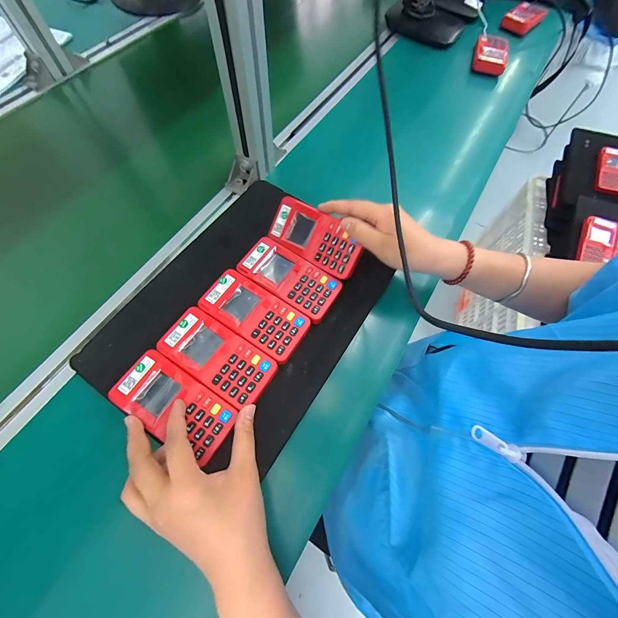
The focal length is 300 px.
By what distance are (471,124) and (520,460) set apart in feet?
2.600

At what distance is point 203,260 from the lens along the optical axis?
402mm

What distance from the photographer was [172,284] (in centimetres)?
38.5

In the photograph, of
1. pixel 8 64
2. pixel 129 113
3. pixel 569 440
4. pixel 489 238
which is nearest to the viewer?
pixel 569 440

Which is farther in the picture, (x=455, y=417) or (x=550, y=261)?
(x=550, y=261)

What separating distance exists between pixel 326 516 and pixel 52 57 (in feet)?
2.707

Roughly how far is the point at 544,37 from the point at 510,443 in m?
0.933

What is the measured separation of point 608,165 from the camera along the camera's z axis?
0.727 metres

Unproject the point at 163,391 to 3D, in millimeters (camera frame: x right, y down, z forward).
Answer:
(-147, 83, 299)

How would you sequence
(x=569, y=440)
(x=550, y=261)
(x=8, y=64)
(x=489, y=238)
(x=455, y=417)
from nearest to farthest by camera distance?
(x=569, y=440)
(x=455, y=417)
(x=550, y=261)
(x=8, y=64)
(x=489, y=238)

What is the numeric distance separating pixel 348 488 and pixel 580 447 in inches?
10.21

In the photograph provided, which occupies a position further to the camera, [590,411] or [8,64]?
[8,64]

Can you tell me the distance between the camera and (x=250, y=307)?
34.0 centimetres

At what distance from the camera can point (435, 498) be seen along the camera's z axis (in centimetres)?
23.1

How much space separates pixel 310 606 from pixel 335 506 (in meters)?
0.744

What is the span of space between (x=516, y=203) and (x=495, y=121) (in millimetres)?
433

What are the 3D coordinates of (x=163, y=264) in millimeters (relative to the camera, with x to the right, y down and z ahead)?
(-199, -61, 406)

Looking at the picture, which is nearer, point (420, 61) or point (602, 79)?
point (420, 61)

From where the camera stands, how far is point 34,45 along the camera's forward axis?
1.560 feet

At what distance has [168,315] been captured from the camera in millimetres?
376

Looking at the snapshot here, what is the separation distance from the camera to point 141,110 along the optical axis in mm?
666

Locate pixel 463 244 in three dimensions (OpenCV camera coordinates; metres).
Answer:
(0.173, -0.072, 0.332)

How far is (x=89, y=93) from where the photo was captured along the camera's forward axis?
0.560 meters
